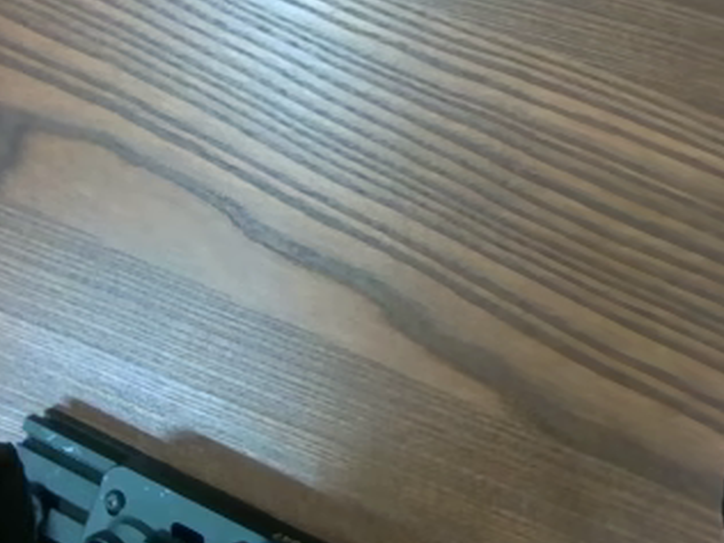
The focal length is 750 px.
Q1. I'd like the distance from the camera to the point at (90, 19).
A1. 0.357 m

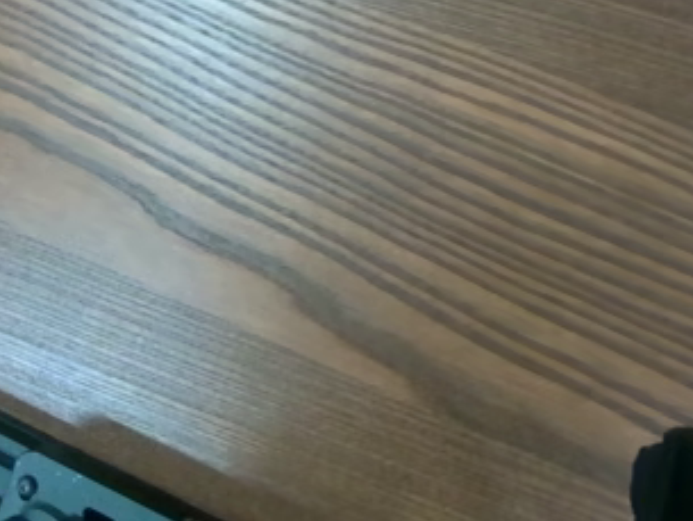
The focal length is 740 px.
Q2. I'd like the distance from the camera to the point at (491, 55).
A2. 0.314 m

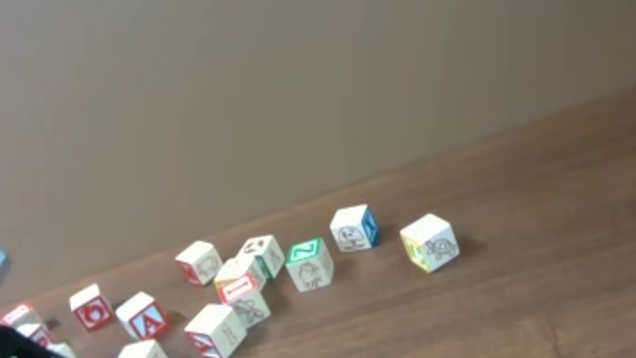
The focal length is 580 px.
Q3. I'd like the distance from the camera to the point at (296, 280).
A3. 0.491 m

